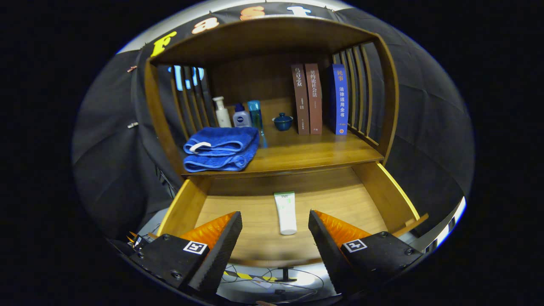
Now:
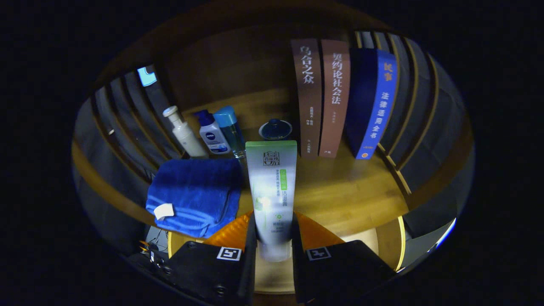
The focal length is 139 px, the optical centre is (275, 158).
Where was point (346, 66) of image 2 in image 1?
[317, 76]
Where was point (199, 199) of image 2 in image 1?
[231, 139]
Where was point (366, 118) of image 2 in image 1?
[334, 105]
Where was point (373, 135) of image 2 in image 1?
[342, 114]
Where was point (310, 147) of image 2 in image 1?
[303, 124]
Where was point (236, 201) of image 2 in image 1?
[255, 148]
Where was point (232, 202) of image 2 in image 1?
[252, 148]
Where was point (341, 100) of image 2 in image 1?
[317, 94]
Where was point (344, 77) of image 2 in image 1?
[317, 82]
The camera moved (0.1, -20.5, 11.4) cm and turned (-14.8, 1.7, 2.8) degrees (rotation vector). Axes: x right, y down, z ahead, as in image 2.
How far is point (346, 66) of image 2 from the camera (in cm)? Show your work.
In image 1: (317, 76)
Lens distortion: too large to triangulate
Estimated depth ≈ 13.0 cm
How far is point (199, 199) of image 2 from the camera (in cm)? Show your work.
In image 1: (231, 139)
Lens distortion: too large to triangulate
Estimated depth ≈ 18.2 cm
